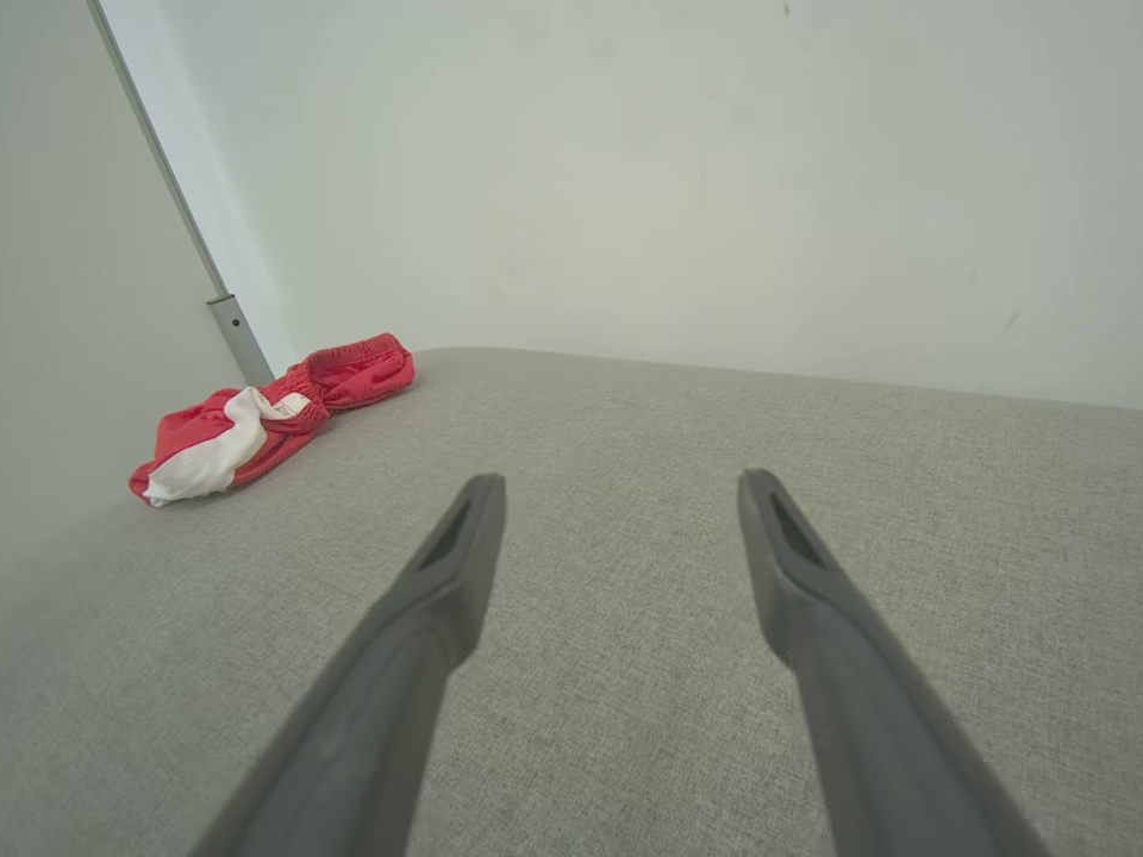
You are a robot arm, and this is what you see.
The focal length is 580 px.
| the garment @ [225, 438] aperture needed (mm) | 57 |
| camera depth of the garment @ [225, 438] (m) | 0.39 |
